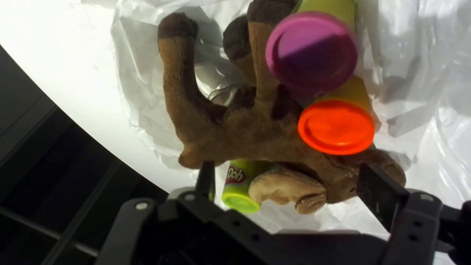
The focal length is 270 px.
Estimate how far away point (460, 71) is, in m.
0.164
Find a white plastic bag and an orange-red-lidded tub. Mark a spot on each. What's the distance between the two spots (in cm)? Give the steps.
White plastic bag: pixel (408, 73), depth ≈ 16.2 cm
Orange-red-lidded tub: pixel (336, 127), depth ≈ 18.7 cm
Gap in the image plane ≈ 4.6 cm
Depth gap = 18.7 − 16.2 = 2.5 cm
Total distance = √(gap in the image plane² + depth gap²) = √(4.6² + 2.5²) = 5.2 cm
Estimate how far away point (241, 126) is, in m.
0.205
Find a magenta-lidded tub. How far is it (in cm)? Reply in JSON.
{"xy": [312, 51], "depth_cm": 15.1}
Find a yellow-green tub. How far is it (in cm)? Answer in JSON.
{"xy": [241, 190], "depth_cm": 23.9}
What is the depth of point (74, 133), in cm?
170.2
